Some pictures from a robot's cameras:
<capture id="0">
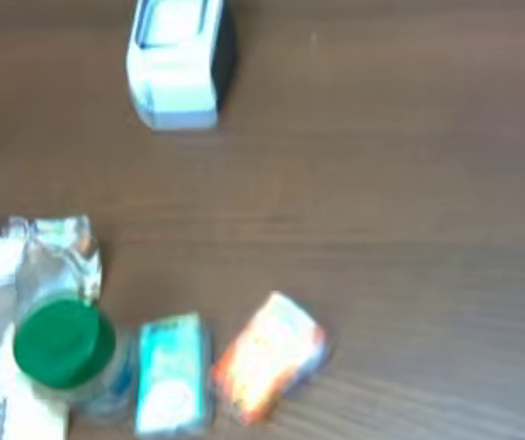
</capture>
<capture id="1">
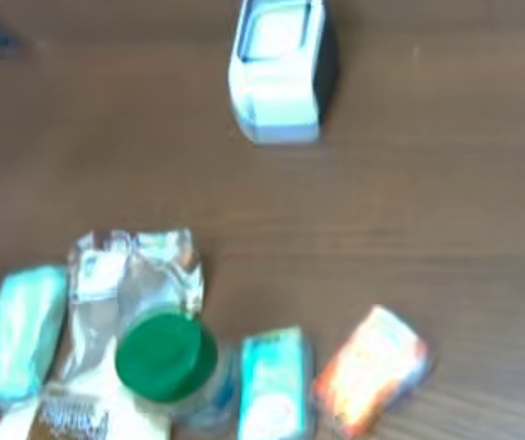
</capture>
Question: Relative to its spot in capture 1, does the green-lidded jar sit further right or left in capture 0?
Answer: left

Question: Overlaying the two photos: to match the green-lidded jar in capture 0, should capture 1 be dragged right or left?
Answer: left

